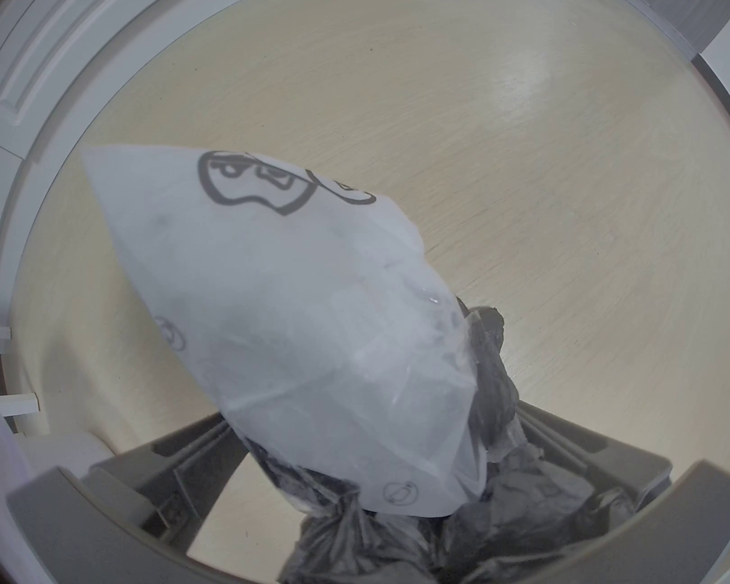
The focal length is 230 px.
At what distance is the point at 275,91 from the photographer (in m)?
0.129

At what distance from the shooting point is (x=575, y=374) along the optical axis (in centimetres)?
9.5

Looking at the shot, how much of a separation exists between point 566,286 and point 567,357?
3.8 centimetres

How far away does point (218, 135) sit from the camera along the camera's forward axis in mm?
129

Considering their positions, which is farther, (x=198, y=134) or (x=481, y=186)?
(x=198, y=134)

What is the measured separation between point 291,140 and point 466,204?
0.354 ft

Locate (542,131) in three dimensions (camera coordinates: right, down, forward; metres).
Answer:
(0.116, -0.105, 0.109)

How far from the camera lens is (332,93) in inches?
4.86

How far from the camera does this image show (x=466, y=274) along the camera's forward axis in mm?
106

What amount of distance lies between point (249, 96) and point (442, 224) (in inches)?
6.67

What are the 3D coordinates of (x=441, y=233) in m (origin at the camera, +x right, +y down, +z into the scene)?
(0.037, -0.029, 0.109)

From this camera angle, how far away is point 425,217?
11.0 cm

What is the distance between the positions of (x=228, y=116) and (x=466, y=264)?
0.623 feet

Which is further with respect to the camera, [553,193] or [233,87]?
[233,87]

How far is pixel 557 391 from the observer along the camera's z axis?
95 mm

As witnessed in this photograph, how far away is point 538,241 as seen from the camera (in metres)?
0.104

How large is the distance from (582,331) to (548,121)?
140 millimetres

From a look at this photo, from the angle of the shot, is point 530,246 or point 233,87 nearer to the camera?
point 530,246

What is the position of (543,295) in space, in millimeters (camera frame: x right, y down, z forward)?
(91, 2, 101)

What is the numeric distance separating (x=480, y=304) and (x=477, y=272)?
0.051ft

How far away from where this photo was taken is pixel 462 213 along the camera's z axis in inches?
4.28
